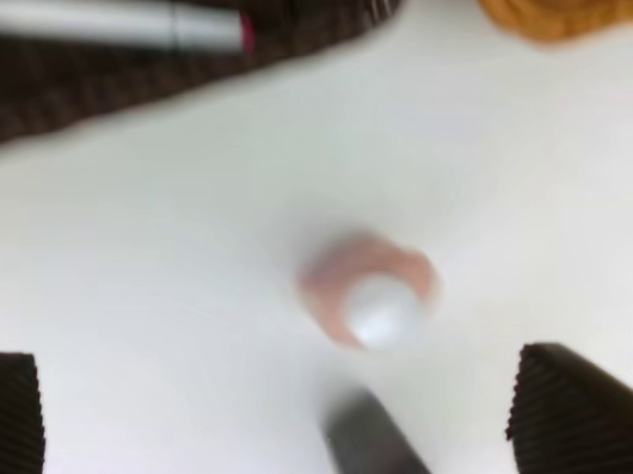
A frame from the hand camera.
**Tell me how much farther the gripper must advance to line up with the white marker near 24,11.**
Roughly 0.245 m

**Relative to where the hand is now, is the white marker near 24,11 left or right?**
Left

